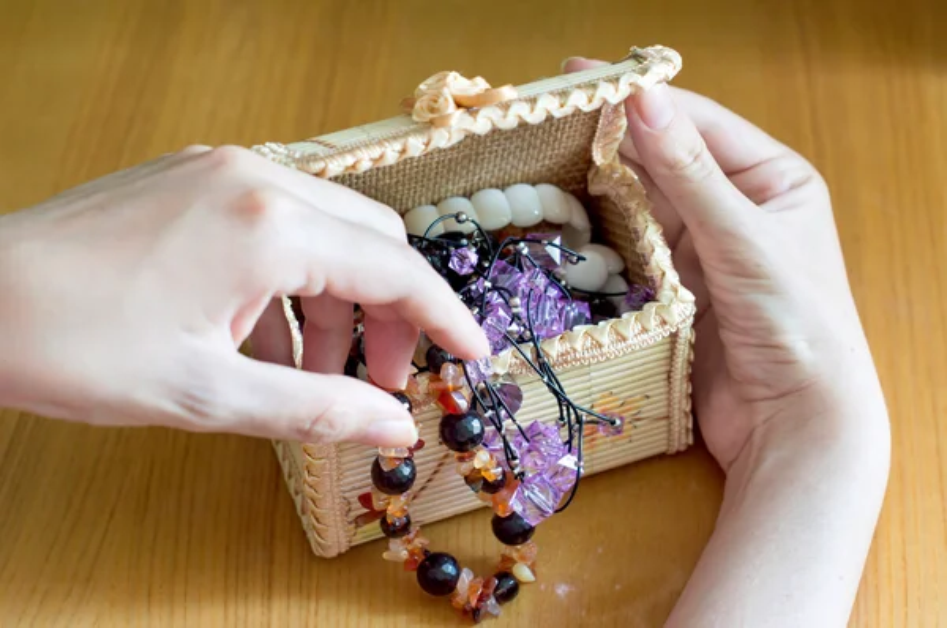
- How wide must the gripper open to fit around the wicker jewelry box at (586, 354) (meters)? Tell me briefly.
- For the wicker jewelry box at (586, 354), the width is 0.177 meters.
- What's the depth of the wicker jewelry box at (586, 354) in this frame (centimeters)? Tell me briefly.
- The depth of the wicker jewelry box at (586, 354) is 59.7 centimeters.
